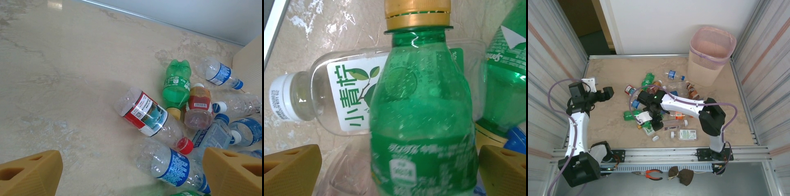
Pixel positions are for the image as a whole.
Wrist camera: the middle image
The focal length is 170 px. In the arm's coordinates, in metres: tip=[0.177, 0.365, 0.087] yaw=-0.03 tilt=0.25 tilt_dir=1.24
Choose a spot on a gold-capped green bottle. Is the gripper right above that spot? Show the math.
Gold-capped green bottle: at (420, 118)
Going straight down, the gripper lands at: (399, 152)
Offset right in the picture ≈ 0.007 m
Offset up in the picture ≈ 0.028 m
Picture right, in the arm's axes = (cos(yaw), sin(yaw)) = (cos(-0.03), sin(-0.03)) = (1.000, -0.030)
Picture up, in the arm's axes = (-sin(yaw), cos(yaw)) = (0.030, 1.000)
Move = offset right * picture right + offset up * picture up = 0.007 * (1.000, -0.030) + 0.028 * (0.030, 1.000) = (0.008, 0.028) m
Goal = tip + move = (0.177, 0.365) + (0.008, 0.028) = (0.185, 0.393) m
Length of the move = sqrt(0.008^2 + 0.028^2) = 0.029 m
Lined up (within 0.02 m)? 0.029 >= 0.02, so no
